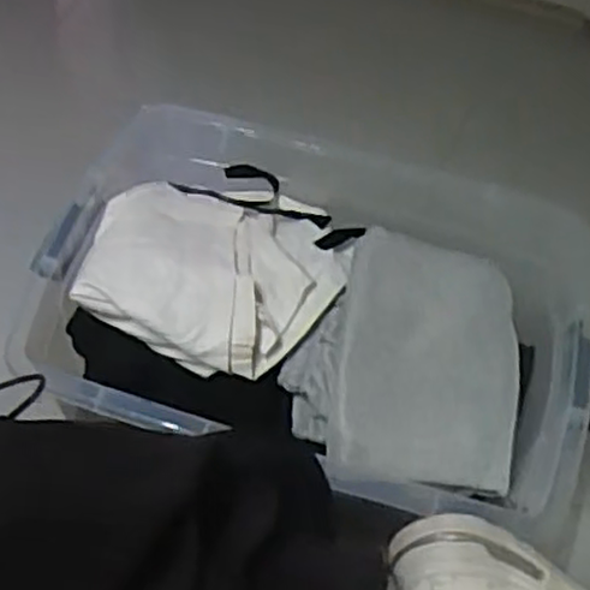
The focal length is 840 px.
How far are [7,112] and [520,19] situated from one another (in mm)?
1258

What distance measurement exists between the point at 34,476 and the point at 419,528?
274mm

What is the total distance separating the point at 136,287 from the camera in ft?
2.783

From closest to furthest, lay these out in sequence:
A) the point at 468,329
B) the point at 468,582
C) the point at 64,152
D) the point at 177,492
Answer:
the point at 177,492 → the point at 468,582 → the point at 468,329 → the point at 64,152

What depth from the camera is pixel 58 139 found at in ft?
6.759

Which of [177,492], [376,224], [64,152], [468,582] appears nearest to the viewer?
[177,492]

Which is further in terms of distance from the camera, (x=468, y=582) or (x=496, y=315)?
(x=496, y=315)

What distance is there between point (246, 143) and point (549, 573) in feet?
1.997

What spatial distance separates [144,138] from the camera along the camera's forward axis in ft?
3.351

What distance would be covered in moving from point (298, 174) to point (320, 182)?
2.8cm

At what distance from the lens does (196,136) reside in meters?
1.016

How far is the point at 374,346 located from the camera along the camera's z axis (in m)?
0.947

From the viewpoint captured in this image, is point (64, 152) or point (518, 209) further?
point (64, 152)

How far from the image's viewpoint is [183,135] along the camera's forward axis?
101.6cm

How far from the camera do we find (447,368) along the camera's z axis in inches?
36.76

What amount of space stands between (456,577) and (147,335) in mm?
419

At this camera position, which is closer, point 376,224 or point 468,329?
point 468,329

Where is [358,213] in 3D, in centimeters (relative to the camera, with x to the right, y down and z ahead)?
(7.9, -10.3, 105.6)

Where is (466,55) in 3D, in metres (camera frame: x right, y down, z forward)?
(0.378, -0.530, 1.884)

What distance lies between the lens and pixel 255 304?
2.874 ft

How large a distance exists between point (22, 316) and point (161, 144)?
1.196 meters

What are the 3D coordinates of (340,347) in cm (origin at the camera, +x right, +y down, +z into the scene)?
(5.0, 5.9, 94.9)

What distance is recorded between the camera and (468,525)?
580mm
